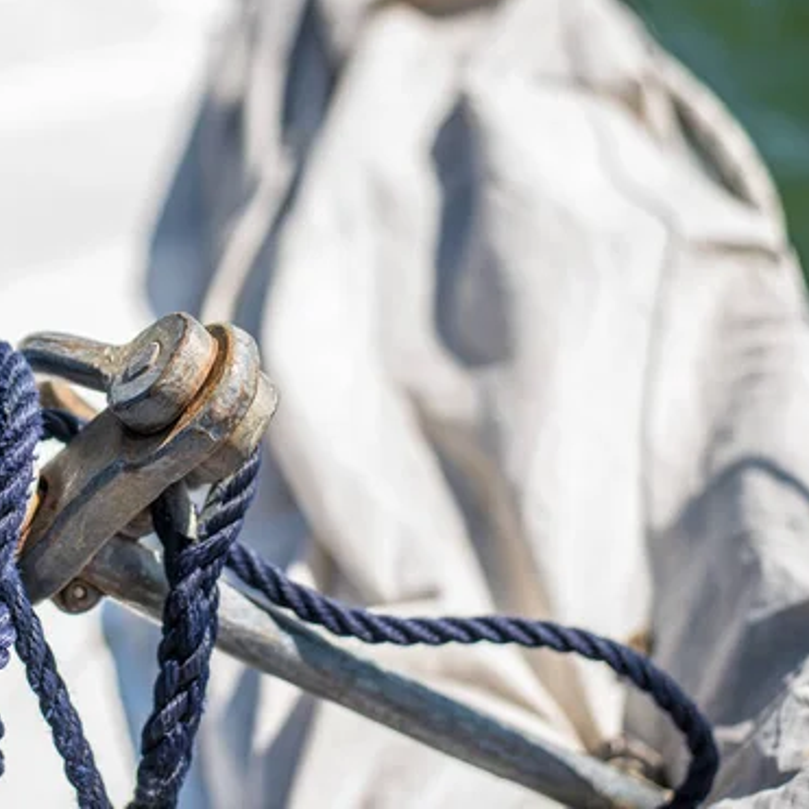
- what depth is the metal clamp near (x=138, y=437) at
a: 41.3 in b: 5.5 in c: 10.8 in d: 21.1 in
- d
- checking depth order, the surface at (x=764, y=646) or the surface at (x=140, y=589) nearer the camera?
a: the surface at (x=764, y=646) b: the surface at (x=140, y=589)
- b
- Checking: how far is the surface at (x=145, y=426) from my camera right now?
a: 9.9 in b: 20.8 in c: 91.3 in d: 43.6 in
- b
